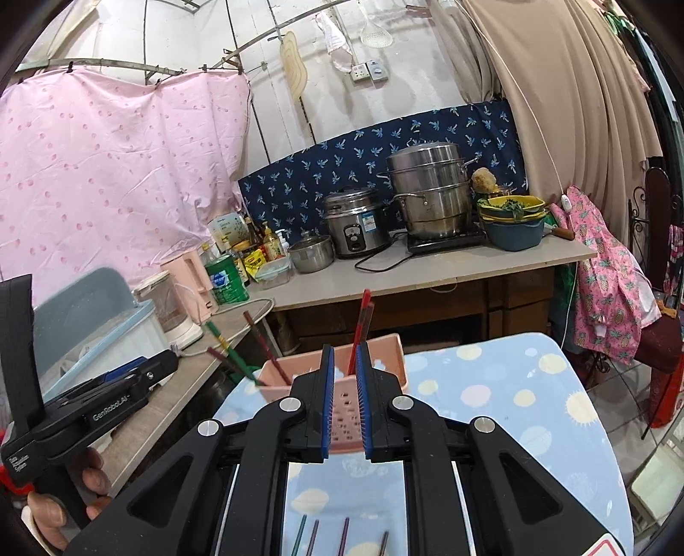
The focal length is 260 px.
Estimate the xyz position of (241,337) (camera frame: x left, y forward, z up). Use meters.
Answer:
(0.273, 0.666, -0.133)

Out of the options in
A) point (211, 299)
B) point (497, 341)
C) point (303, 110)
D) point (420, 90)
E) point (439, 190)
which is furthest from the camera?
point (303, 110)

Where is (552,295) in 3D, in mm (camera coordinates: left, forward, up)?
(-740, 725, -28)

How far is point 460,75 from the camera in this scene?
87.9 centimetres

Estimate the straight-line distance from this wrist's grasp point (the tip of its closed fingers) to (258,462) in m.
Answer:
0.082

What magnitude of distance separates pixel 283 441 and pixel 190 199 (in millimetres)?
1250

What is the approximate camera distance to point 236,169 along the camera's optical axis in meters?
1.244

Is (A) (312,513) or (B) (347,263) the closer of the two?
(A) (312,513)

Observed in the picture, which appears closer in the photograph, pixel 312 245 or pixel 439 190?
pixel 439 190

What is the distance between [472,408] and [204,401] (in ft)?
2.347

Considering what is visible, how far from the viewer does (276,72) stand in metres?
1.076

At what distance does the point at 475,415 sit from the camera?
315 mm

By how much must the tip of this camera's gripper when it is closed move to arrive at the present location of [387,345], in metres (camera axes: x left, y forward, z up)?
(-0.055, 0.201, -0.038)

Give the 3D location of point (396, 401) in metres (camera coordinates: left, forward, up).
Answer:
(-0.016, 0.075, -0.035)

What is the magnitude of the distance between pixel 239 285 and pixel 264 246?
34.5 cm

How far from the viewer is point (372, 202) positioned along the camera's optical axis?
1.011 metres

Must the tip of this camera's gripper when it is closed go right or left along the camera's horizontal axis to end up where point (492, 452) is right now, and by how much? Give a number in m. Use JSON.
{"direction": "right", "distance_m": 0.037}

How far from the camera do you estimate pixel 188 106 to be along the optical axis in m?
0.881

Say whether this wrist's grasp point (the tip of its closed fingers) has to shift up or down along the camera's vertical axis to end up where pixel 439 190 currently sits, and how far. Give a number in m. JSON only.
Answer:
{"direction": "up", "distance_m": 0.350}

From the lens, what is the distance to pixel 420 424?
2.53 inches

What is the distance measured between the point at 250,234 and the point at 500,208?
1099mm

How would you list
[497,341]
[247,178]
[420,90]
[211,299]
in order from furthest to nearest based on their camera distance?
[247,178]
[420,90]
[211,299]
[497,341]

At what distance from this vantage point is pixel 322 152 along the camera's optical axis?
1.150m

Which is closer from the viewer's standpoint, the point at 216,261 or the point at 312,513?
the point at 312,513

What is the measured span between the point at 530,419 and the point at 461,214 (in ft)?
2.391

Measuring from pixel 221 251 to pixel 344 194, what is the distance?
68.4 cm

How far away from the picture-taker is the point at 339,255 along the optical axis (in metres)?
1.097
